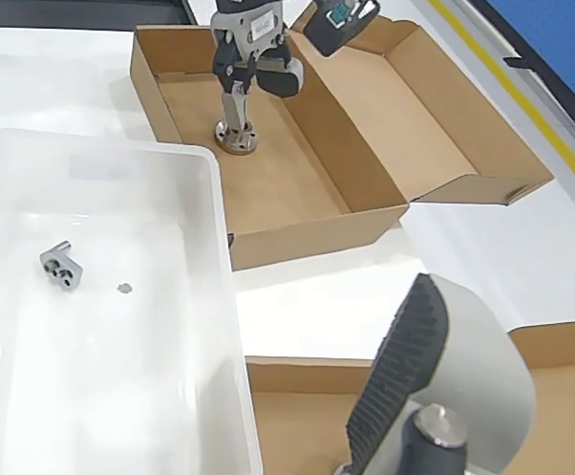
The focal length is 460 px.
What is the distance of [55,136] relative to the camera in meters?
0.372

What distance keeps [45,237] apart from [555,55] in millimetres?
2356

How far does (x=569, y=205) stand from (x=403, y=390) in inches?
84.53

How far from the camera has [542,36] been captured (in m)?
2.199

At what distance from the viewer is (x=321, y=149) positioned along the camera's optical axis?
0.602m

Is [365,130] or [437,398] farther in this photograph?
[365,130]

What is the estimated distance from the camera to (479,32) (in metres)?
2.462

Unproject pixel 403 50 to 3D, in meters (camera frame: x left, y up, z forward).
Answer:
(-0.171, 0.279, 0.741)

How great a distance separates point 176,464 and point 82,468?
71 mm

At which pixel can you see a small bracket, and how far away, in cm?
(61, 264), 38.6 cm

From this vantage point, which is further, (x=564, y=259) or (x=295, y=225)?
(x=564, y=259)

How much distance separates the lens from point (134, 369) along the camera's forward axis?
0.366 m

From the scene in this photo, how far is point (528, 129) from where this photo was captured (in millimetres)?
2162

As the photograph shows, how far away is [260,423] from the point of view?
37.7 cm

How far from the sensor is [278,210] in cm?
52.8

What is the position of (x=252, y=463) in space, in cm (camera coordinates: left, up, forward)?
(2.3, -14.5, 28.6)

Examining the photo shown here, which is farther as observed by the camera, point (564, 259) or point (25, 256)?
point (564, 259)

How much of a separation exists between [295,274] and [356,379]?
12.3 cm
